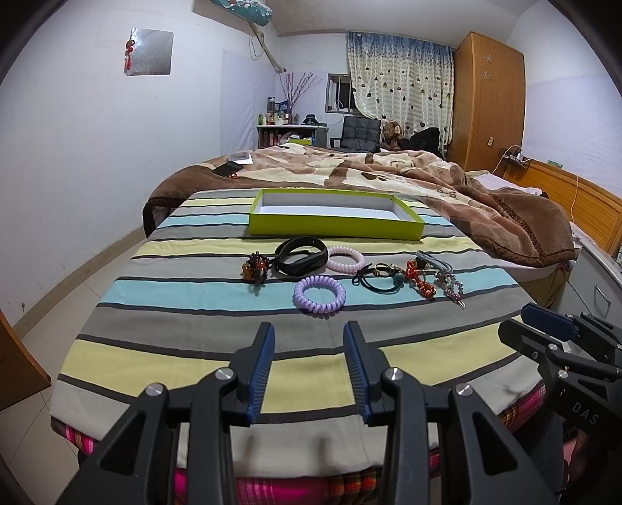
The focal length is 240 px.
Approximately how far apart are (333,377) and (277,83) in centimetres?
334.2

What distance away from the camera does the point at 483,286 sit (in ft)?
0.87

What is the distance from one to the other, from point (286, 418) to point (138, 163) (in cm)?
172.8

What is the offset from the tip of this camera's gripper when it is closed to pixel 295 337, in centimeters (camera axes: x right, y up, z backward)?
(-1.0, -2.4, -6.3)

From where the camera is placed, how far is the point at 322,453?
112mm

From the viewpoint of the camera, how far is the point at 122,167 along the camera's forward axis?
42.52 inches

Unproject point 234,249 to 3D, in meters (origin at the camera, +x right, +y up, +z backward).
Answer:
(-0.099, 0.024, -0.315)

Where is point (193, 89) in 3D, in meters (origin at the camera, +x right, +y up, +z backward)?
(-0.923, 1.430, -1.358)

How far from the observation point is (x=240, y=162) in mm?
1038

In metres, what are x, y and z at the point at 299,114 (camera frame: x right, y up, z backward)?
(-0.099, 1.914, -2.553)

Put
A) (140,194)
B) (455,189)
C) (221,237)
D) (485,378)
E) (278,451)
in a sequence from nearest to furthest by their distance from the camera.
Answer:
(278,451) → (485,378) → (221,237) → (455,189) → (140,194)

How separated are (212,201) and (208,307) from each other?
1.135 ft

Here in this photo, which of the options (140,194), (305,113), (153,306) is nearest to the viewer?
(153,306)

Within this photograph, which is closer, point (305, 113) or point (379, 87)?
point (379, 87)

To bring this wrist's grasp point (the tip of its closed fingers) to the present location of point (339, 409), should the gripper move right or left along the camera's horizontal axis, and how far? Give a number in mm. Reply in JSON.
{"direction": "right", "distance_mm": 22}

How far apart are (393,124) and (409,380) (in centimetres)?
280.6

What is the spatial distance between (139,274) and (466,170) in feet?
7.50

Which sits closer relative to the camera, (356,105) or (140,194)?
(140,194)

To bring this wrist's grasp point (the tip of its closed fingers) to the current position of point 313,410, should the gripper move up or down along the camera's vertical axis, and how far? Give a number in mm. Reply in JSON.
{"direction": "down", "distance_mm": 61}

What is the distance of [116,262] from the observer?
1.17m

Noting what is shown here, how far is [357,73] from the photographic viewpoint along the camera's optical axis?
2072 millimetres

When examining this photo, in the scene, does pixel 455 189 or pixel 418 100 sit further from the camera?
pixel 418 100

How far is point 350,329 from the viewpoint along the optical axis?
112mm

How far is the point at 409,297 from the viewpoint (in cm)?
24.6

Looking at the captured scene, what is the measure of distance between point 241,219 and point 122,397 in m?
0.34

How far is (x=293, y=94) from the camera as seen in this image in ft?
8.01

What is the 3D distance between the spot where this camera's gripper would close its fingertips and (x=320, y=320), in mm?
83
